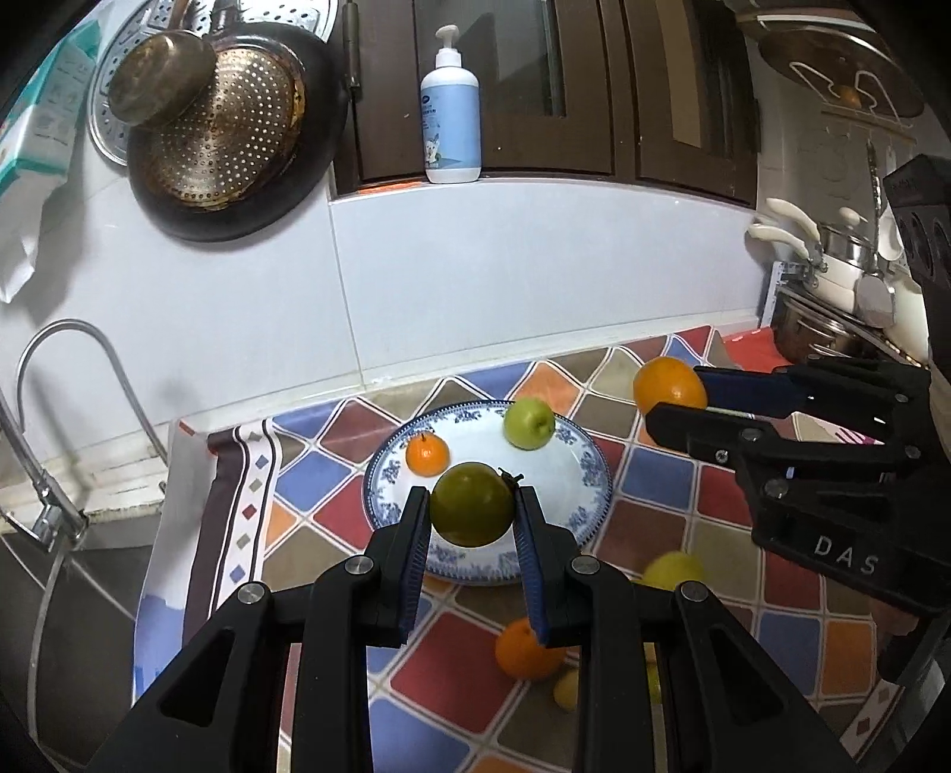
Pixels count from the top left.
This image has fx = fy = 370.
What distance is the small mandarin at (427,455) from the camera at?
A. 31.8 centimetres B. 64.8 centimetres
A
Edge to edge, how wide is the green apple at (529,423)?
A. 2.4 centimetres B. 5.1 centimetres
B
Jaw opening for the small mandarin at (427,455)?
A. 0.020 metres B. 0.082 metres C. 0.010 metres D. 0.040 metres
D
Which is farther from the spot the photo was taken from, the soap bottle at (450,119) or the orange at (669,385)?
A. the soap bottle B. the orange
A
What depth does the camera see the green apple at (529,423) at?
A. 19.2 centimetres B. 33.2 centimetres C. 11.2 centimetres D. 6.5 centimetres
B
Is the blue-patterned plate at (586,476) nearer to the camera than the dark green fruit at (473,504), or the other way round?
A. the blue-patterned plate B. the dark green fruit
B
